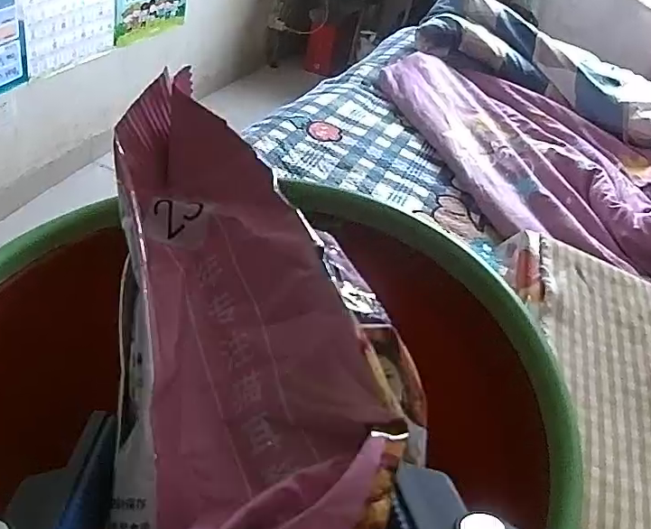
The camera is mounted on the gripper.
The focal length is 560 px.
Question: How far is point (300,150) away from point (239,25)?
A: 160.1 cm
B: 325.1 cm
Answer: A

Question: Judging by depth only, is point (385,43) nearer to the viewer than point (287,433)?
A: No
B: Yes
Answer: A

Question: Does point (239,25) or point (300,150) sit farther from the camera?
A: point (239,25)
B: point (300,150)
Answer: A

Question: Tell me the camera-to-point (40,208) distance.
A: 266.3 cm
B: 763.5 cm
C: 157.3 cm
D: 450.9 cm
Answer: C

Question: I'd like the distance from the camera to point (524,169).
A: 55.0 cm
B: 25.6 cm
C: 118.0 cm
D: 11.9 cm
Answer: C

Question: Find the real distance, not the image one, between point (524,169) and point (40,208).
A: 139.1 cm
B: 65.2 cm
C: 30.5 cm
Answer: A

